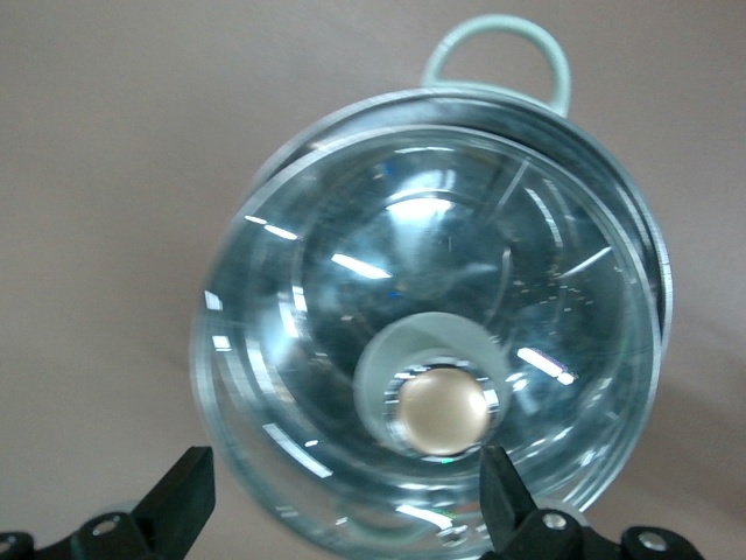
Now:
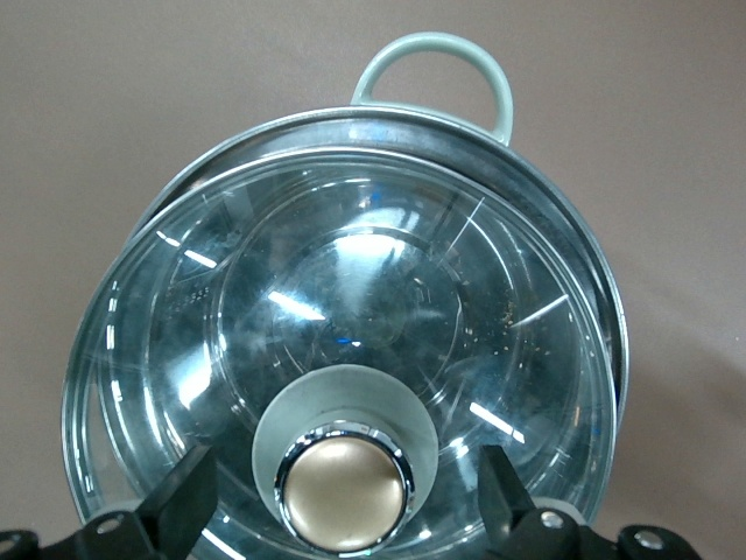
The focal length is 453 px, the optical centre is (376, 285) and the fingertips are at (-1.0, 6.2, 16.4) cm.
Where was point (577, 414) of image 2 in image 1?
[621, 356]
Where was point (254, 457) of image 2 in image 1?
[364, 391]
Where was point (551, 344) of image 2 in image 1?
[596, 293]
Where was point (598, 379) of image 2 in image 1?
[642, 324]
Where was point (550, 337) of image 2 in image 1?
[595, 287]
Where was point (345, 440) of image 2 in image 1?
[441, 371]
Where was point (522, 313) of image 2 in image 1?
[568, 265]
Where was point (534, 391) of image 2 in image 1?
[580, 335]
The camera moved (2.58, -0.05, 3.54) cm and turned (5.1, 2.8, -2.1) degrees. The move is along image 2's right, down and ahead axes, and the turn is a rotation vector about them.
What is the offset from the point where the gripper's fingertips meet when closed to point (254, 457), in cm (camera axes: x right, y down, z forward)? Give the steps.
Same point in image 1: (364, 391)
Lens distortion: small
With the camera's turn undone = (364, 391) rotated by (-5.1, -2.8, 2.1) degrees = (336, 434)
Parallax in x = 336 - 254 = 82 px
Pixels from centre = 336 - 376 = -40 px
Depth = (focal length × move right - pixels from centre × move ahead) / parallax = (453 × 2.58 - (-40) × 3.54) / 82 = (1168.74 - (-141.6)) / 82 = 1310.34 / 82 = 16.0 cm
Right of the camera = (x - centre x) × depth / focal length = (254 - 376) × 16.0 / 453 = -4.3 cm
Down from the camera = (y - centre y) × depth / focal length = (457 - 285) × 16.0 / 453 = 6.1 cm
From the fingertips = (right, down, depth) - fingertips = (-4.3, 6.1, 16.0) - (-1.0, 6.2, 16.4) = (-3.3, -0.1, -0.4) cm
Between the fingers? maybe
